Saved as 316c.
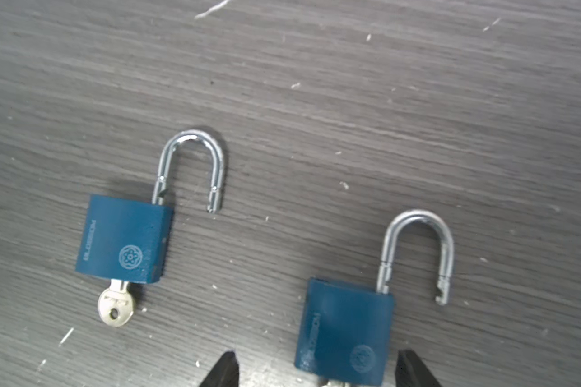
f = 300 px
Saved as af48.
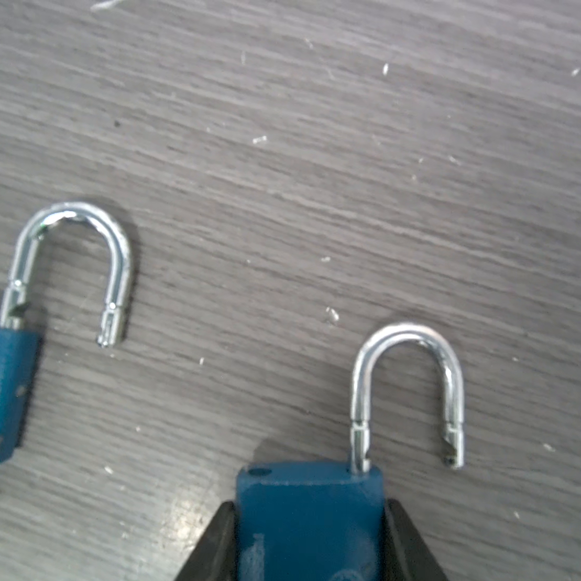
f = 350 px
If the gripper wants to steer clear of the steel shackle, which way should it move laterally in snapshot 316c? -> Left
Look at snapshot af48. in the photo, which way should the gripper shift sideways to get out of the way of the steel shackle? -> Left
